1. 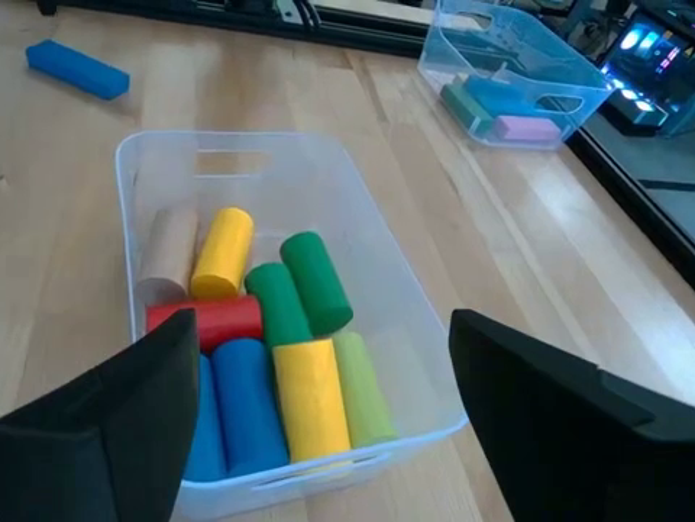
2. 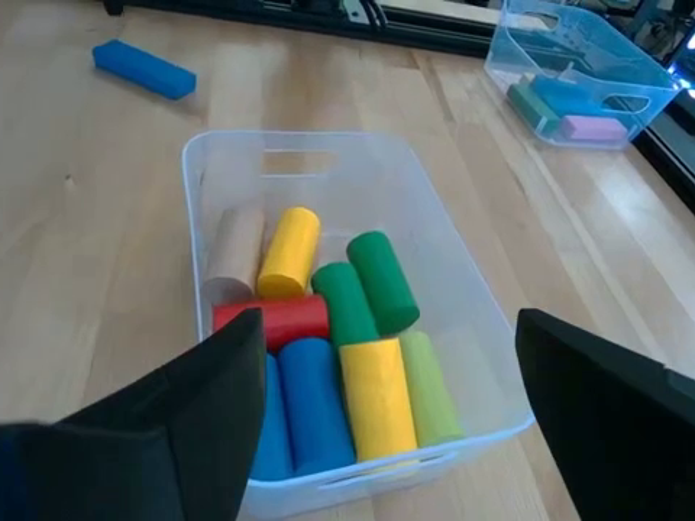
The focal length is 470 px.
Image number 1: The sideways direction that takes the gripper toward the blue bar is left.
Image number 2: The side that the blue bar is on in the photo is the left.
